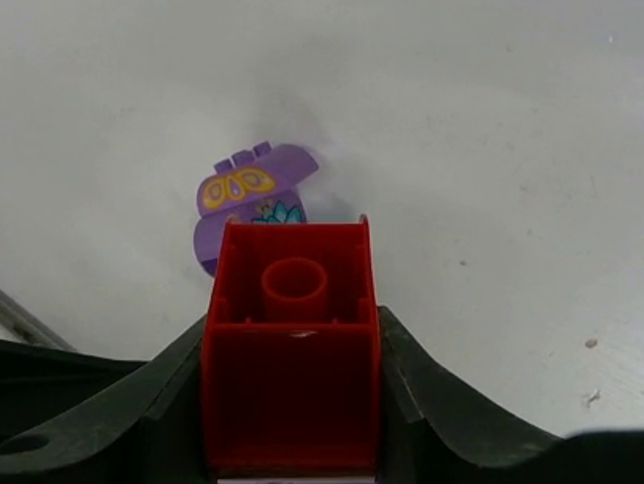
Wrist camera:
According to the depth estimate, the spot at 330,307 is 13.4 cm from the camera.
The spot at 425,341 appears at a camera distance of 33.7 cm.
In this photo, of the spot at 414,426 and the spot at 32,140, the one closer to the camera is the spot at 414,426.
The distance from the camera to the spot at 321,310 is 12.7 cm.
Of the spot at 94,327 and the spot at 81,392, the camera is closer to the spot at 81,392.
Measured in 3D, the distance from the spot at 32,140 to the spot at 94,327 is 15.6 cm.
